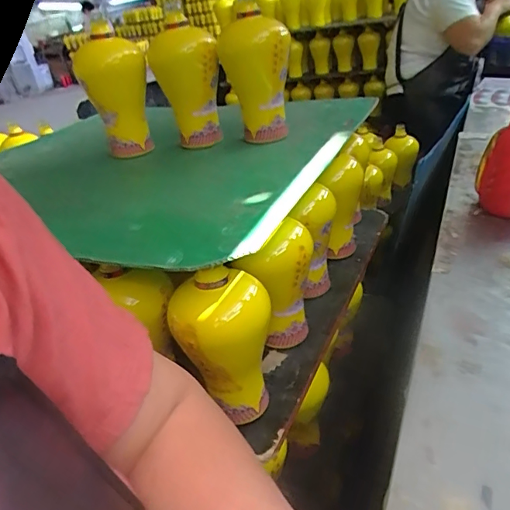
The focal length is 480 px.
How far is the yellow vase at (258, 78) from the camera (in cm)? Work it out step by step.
Endpoints: (253, 14), (253, 143)
True size ≈ 17.5 cm
Size in the image = 143 - 14 = 129 px
Depth = focal length * true size / size in the image = 480 * 17.5 / 129 = 65.1 cm
